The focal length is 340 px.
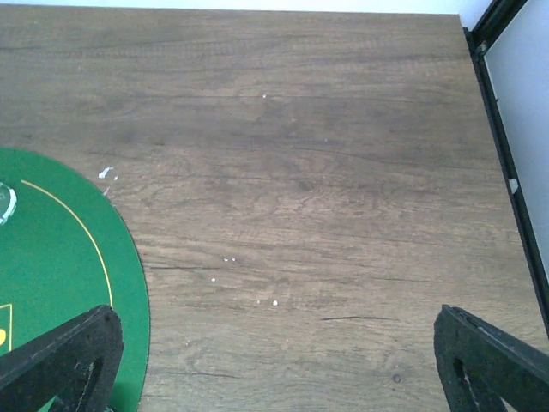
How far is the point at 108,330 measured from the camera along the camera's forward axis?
0.09m

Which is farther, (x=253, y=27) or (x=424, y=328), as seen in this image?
(x=253, y=27)

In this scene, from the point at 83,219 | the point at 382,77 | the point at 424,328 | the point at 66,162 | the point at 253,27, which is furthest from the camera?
the point at 253,27

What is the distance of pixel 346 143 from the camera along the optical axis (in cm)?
42.8

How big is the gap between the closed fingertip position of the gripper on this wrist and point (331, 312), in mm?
273

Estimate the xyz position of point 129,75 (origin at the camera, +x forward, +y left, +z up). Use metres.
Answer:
(0.462, 0.200, 0.181)

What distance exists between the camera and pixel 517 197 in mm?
451

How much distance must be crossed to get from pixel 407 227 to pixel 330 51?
28.0cm

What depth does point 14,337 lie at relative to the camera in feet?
1.09

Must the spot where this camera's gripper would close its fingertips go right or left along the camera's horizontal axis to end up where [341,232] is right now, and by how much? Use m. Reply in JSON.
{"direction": "right", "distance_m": 0.077}

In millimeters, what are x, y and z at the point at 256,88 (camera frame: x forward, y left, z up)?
(458, 23, 160)

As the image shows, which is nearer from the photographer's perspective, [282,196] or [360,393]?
[360,393]

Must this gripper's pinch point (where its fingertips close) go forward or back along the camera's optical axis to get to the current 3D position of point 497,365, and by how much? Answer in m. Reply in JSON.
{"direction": "back", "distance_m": 0.027}

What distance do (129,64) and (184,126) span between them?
0.447ft

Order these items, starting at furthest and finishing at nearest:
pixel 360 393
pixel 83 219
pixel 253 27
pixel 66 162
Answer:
pixel 253 27
pixel 66 162
pixel 83 219
pixel 360 393

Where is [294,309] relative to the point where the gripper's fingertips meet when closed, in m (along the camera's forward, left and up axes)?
(0.256, -0.021, -0.074)

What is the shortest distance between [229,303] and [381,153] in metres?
0.26

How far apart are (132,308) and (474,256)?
379 mm

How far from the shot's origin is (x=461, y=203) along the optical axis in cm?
39.9

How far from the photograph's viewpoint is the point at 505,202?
400mm

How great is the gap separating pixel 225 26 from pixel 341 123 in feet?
0.78

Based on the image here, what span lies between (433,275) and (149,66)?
456 mm

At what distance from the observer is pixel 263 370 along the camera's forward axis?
1.078ft

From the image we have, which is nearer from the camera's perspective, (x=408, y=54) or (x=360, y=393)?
(x=360, y=393)

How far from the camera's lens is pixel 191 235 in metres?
0.38

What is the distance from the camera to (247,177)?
1.335 ft

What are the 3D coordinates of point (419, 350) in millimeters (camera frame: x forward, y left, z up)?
(337, -149, -147)
